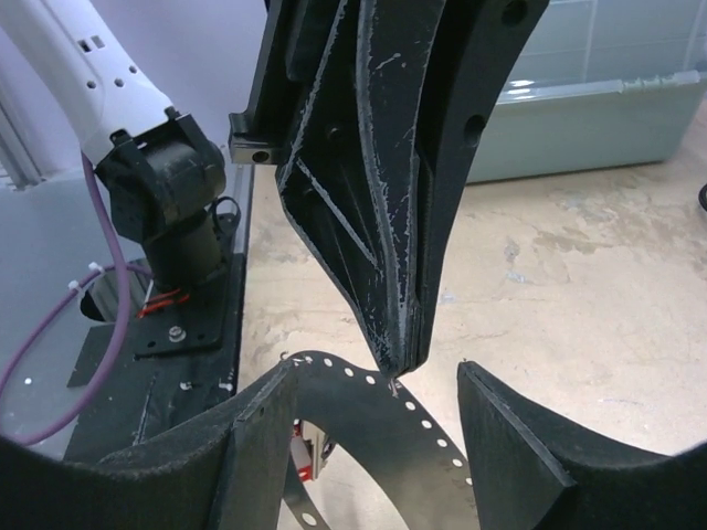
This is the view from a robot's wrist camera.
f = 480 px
How much farther than the spot at (570, 431) is the spot at (472, 303) from the camera? A rough figure will do. Answer: 33 cm
Is the spot at (51, 44) at less than 50 cm from the camera? Yes or no? Answer: yes
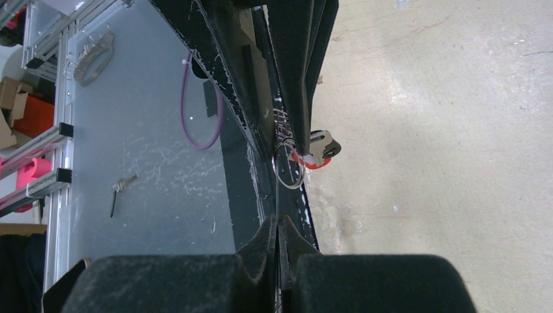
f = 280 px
Is the spot at (457, 77) at less than 60 cm from the camera? Yes or no? Answer: yes
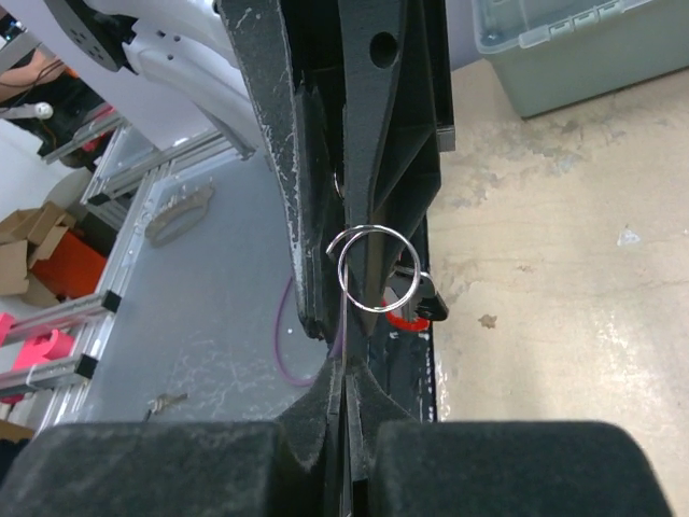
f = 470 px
Is the spot at (22, 176) at less than 600 cm from the camera? Yes or no? Answer: yes
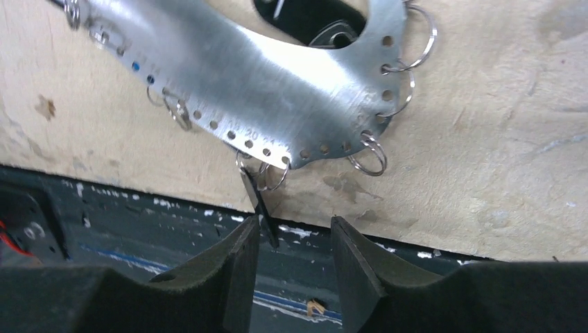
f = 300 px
Is the spot at (342, 50) at less than 20 cm from the camera? Yes or no? Answer: yes
